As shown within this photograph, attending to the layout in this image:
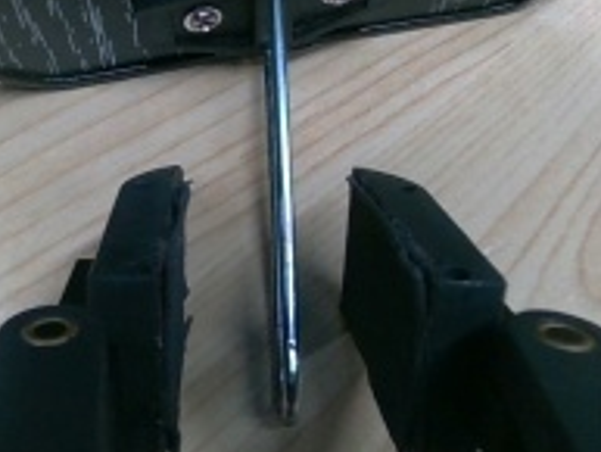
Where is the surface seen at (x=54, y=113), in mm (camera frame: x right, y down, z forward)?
(-48, -22, 125)

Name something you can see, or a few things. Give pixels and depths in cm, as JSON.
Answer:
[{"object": "thin metal rod", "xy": [281, 201], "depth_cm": 10.9}]

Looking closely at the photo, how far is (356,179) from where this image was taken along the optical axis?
0.308ft

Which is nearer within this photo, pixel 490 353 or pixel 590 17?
pixel 490 353

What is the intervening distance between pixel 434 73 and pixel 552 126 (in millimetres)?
24

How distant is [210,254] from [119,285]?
1.70 inches

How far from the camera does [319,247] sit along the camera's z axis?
4.56 inches

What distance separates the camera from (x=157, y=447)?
0.076m

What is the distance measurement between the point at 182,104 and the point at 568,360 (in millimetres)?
86

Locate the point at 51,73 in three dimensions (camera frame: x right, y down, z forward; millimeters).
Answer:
(-47, -29, 122)

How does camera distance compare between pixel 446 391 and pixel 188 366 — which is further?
pixel 188 366

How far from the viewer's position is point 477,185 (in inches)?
4.91

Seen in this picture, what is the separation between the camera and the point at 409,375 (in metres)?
0.076

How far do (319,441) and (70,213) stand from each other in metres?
0.056

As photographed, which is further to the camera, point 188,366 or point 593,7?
point 593,7

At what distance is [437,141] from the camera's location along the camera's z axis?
0.129m

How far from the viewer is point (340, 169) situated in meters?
0.125

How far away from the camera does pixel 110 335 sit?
0.233ft
